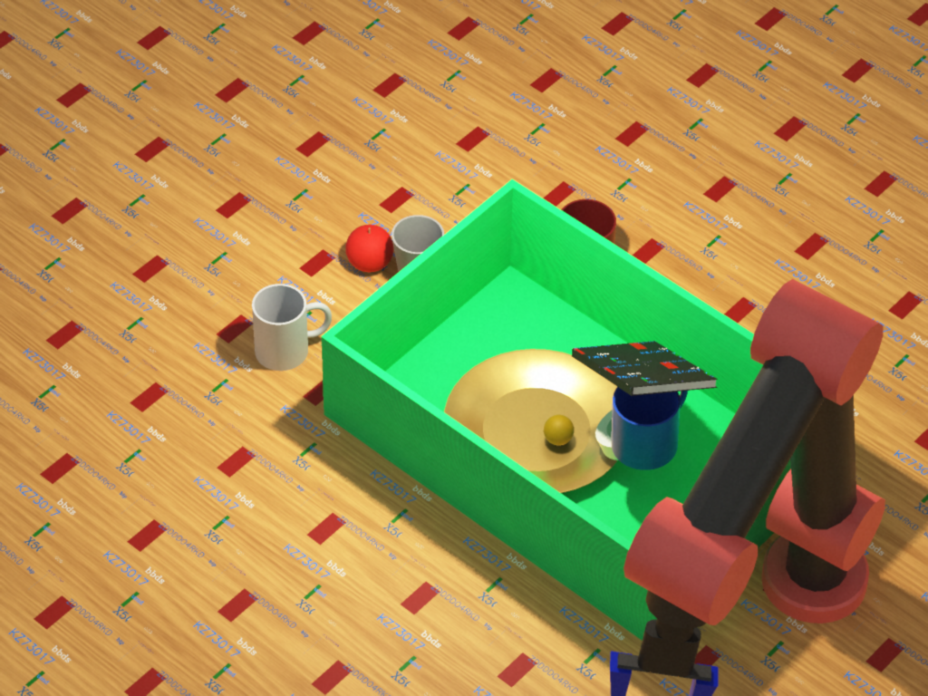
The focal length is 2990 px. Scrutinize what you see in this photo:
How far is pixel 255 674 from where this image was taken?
392.4 cm

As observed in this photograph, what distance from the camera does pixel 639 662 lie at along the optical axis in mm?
3587

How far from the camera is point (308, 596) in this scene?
13.144 ft

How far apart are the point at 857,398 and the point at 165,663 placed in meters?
1.06

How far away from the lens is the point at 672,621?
137.63 inches

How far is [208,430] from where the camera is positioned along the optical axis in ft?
13.75

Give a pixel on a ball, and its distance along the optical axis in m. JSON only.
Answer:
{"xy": [558, 430], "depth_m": 4.140}

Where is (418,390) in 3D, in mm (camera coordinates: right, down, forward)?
(-65, 60, 4238)

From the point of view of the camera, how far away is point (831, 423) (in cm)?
360.6

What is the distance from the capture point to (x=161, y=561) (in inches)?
159.10

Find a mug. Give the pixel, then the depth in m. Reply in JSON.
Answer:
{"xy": [645, 428], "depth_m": 3.968}

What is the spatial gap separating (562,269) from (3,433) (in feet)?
2.72

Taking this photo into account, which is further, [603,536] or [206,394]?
[206,394]

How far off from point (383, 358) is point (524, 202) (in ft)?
0.99

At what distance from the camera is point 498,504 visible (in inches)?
158.10

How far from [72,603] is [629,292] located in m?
0.90

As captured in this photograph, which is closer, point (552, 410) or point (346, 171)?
point (552, 410)

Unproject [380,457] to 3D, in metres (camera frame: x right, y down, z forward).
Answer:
(-0.117, 0.152, 4.162)
